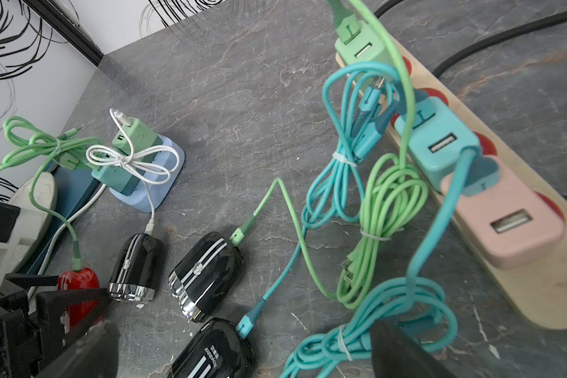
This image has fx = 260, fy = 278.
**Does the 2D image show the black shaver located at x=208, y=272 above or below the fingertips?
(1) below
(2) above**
2

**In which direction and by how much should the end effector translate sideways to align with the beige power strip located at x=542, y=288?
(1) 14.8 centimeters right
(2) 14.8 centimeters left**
1

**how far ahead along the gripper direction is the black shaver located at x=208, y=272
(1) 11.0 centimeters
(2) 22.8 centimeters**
1

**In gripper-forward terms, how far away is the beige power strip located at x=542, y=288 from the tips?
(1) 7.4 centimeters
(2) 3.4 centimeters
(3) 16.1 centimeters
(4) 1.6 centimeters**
2

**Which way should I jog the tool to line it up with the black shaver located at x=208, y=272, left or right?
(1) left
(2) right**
1

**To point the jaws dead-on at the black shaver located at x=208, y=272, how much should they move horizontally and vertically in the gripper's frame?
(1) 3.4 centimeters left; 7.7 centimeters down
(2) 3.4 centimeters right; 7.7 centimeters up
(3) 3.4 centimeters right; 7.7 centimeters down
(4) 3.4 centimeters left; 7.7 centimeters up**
1

